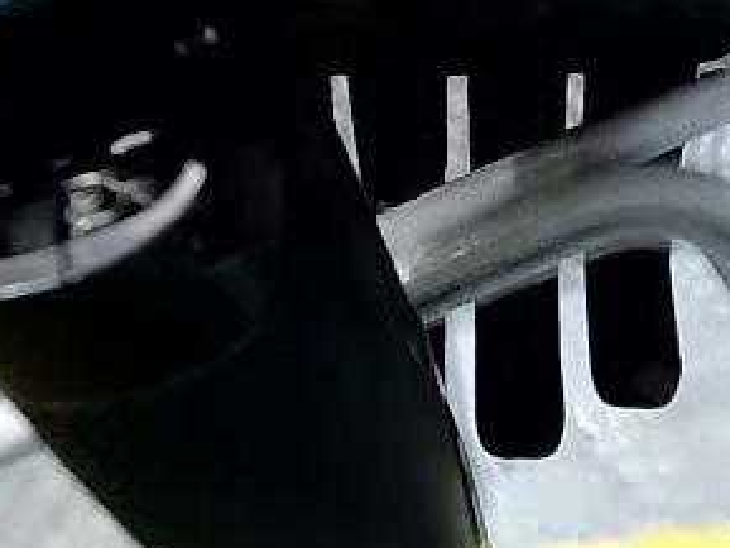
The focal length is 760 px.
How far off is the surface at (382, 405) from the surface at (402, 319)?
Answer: 0.8 cm
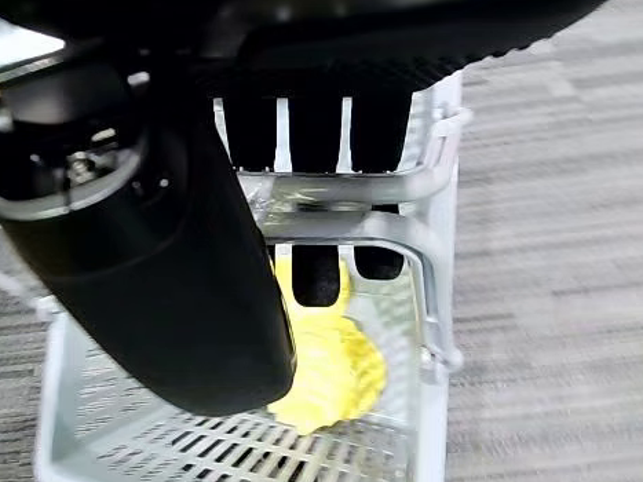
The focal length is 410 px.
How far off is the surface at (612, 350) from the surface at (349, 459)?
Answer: 46.6 cm
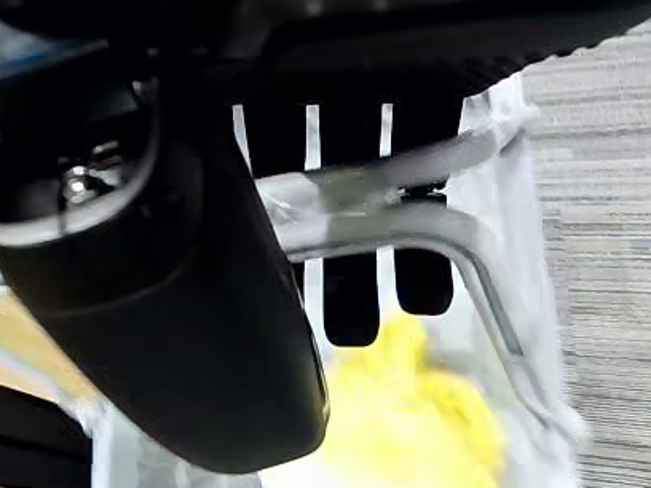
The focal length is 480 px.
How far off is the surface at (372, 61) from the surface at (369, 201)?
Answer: 4.1 cm
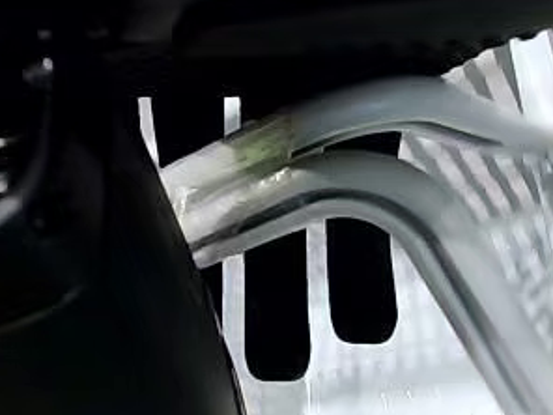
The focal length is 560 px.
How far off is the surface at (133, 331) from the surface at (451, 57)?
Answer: 5.4 cm
